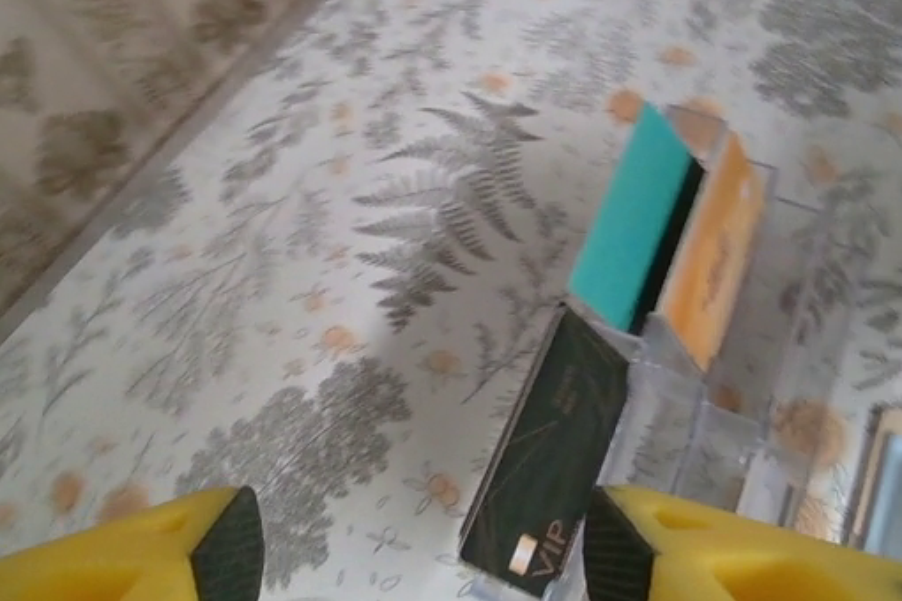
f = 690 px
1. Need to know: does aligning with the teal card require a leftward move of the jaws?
Nope
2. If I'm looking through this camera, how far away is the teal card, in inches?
10.0
